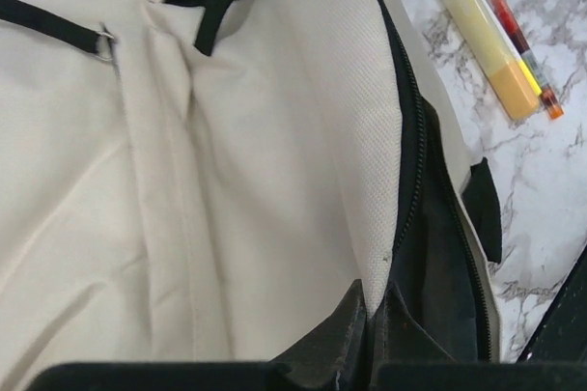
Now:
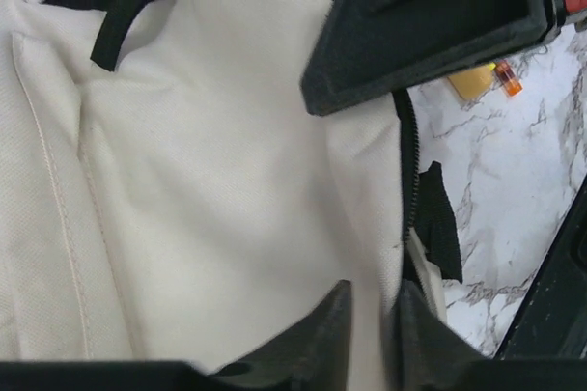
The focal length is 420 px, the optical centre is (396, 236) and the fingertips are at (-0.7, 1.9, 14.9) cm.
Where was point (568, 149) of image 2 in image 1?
out of view
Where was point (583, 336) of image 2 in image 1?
out of view
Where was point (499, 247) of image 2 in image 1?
[534, 252]
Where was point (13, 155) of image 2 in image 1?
[147, 126]
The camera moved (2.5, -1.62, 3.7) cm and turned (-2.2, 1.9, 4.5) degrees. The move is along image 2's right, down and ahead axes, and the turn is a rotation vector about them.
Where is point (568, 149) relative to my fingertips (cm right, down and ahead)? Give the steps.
Same point in image 1: out of view, so can't triangulate
Depth by eye ≈ 32.6 cm
Right of the camera ≈ 13.5 cm
Down from the camera ≈ -6.8 cm
From the fingertips = (right, down, depth) − fingertips = (13.5, -6.8, 32.6) − (-0.7, 1.9, 14.9) = (14.2, -8.7, 17.7) cm
If I closed now, would that point be between the fingertips? no
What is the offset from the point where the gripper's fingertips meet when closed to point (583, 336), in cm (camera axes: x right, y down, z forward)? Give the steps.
Same point in image 1: out of view, so can't triangulate
Depth by eye ≈ 31.8 cm
Right of the camera = (x − centre x) × depth / focal length = (583 − 396) × 31.8 / 420 = 14.2 cm
Down from the camera = (y − centre y) × depth / focal length = (336 − 236) × 31.8 / 420 = 7.6 cm
From the fingertips = (right, down, depth) − fingertips = (14.2, 7.6, 31.8) − (-0.7, 1.9, 14.9) = (14.9, 5.7, 16.9) cm
If I closed now, would that point be between the fingertips? no
